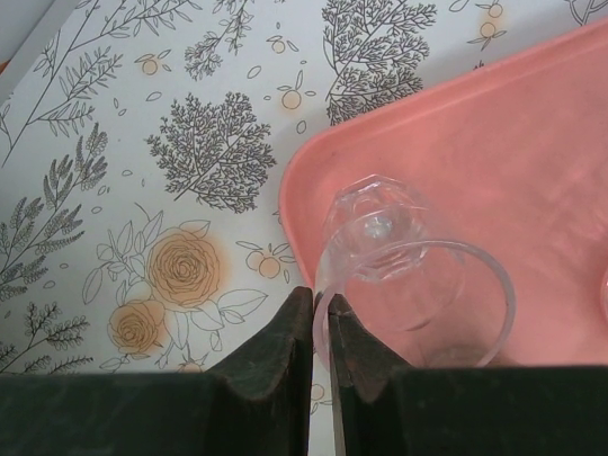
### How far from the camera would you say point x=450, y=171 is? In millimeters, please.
It's roughly 203 millimeters from the lens.

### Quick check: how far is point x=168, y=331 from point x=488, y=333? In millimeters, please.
158 millimeters or so.

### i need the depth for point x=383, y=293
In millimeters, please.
Around 210 millimeters.

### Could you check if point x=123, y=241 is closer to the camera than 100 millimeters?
no

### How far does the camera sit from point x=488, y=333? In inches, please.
8.1 inches from the camera.

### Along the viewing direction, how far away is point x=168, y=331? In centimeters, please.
It's roughly 22.5 centimeters from the lens.

